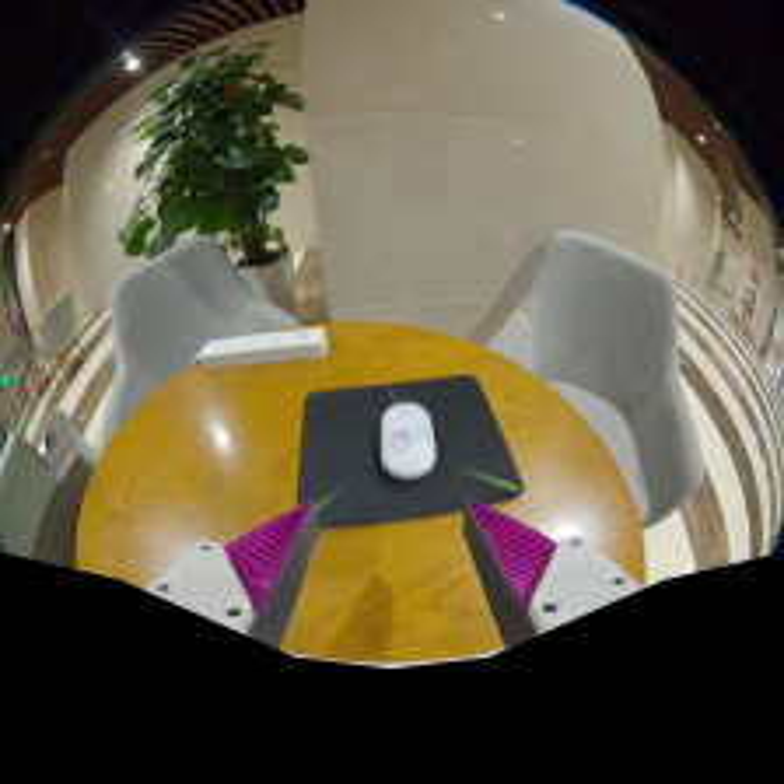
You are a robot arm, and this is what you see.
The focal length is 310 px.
is the white mouse over 5 inches wide
True or false?
False
